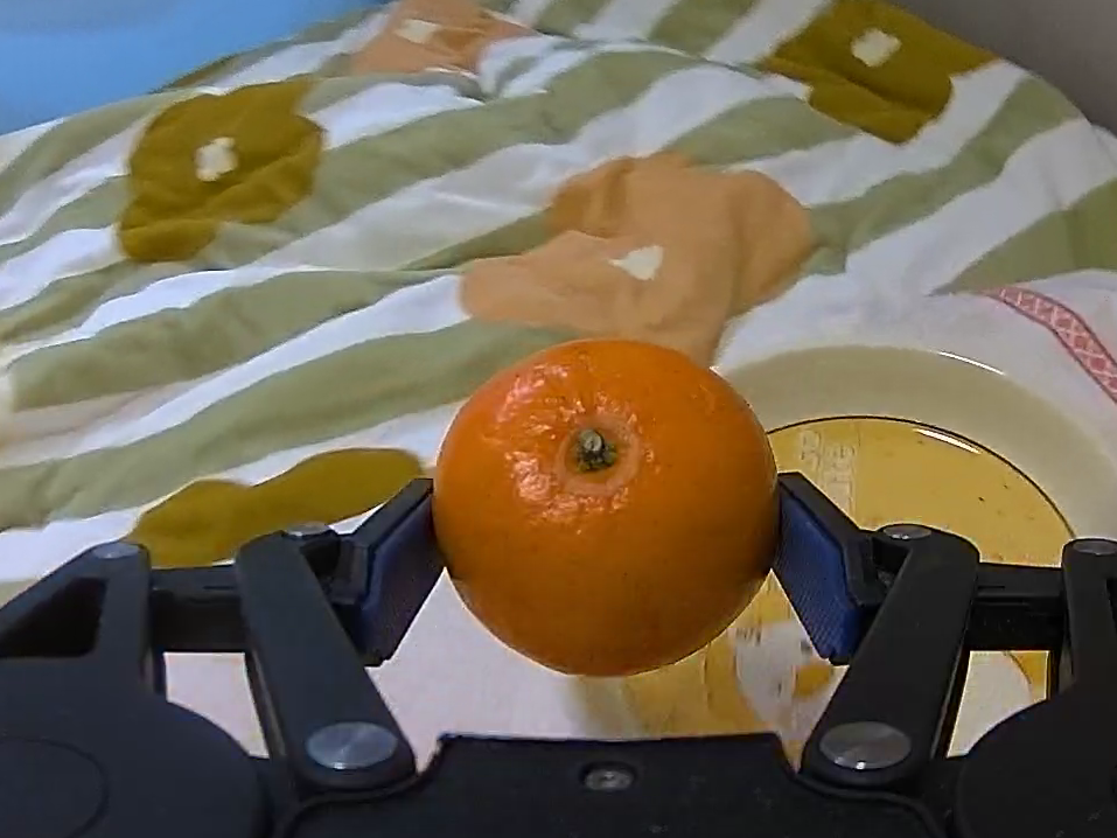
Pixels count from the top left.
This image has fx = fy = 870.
Input: For a two-finger grasp, how wide is the large orange at (607, 518)?
Output: Something like 0.054 meters.
Input: Which is the closer of the two, the large orange at (607, 518) or the striped flowered quilt at (204, 313)?
Output: The large orange is nearer the lens.
